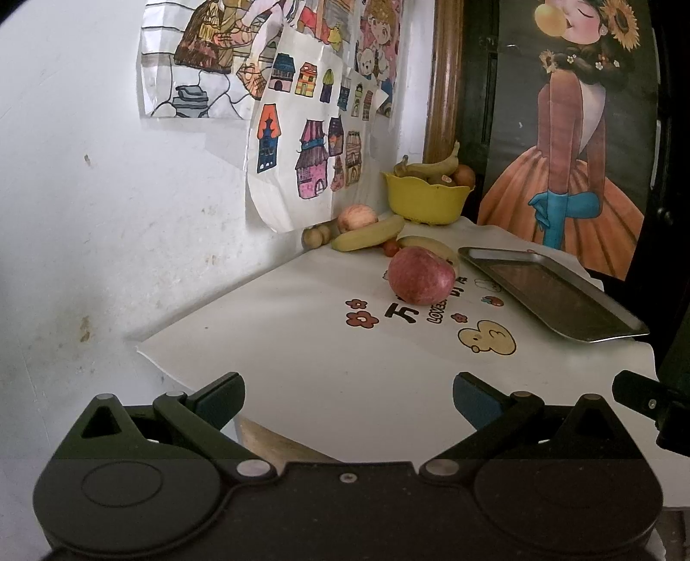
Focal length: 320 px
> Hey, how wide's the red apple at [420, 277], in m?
0.071
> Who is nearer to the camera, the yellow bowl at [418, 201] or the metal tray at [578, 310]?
metal tray
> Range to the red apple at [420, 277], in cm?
32.1
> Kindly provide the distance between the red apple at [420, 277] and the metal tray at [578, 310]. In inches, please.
10.1
